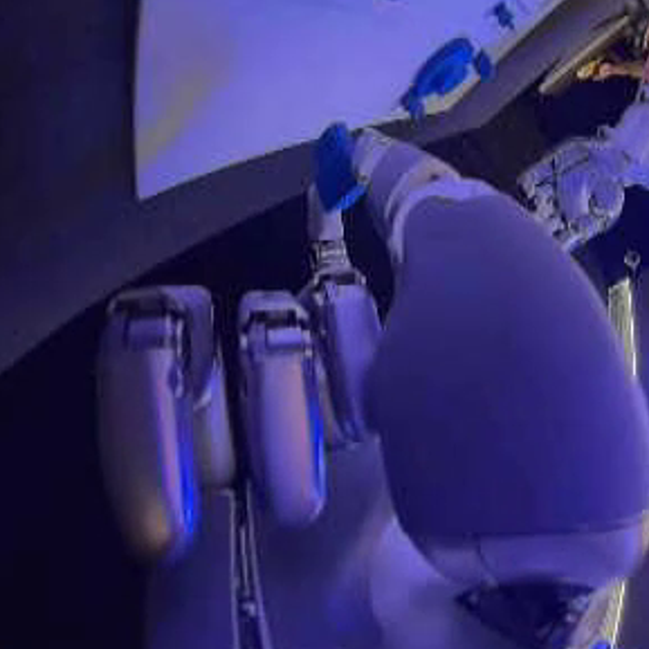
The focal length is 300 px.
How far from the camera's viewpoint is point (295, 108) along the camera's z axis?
6.83 inches

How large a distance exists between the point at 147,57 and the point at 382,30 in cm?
12.7

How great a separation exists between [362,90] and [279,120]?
0.07 m

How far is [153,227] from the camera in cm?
20.6

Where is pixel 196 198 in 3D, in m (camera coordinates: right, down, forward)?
(-0.097, -0.070, 0.210)

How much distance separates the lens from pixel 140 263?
0.779 feet

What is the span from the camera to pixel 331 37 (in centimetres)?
12.6

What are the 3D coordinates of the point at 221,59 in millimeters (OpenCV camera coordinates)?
(-48, -85, 105)

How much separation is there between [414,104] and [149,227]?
239mm

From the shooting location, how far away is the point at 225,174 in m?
0.21

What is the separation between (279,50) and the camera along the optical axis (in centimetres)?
11.8

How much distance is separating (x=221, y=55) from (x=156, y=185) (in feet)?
0.26

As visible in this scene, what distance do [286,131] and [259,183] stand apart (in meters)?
0.07

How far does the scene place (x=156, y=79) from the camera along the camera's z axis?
0.317 ft

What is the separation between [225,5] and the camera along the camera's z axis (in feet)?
0.27

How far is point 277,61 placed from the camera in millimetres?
125

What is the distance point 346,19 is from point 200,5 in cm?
7.6

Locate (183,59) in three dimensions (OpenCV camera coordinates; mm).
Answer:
(-60, -78, 95)
